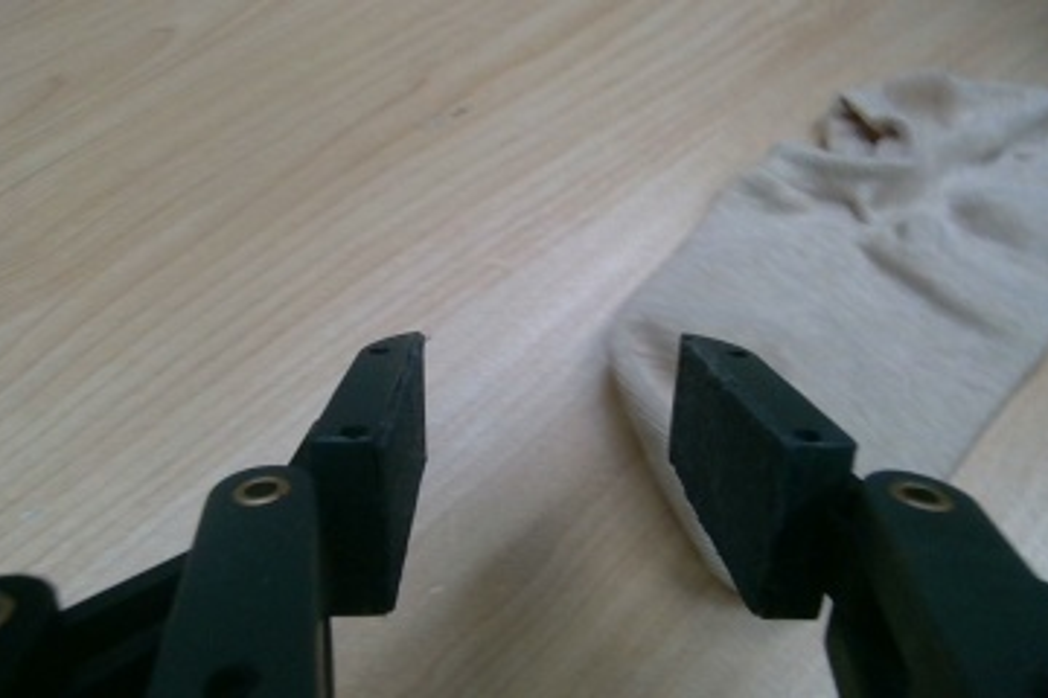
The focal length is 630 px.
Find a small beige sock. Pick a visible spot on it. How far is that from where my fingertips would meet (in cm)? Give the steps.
Where the fingertips would meet: at (543, 391), depth: about 11.4 cm
Small beige sock: at (880, 260), depth: about 16.7 cm
Forward = object depth - fingertip depth = 16.7 - 11.4 = 5.3 cm
Right of the fingertips: about 9.4 cm
Down from the fingertips: about -3.1 cm
Total distance = sqrt(forward^2 + right^2 + down^2) = sqrt(5.3^2 + 9.4^2 + (-3.1)^2) = 11.2 cm
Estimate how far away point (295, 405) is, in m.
0.155
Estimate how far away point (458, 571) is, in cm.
13.4
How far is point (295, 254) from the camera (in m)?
0.179
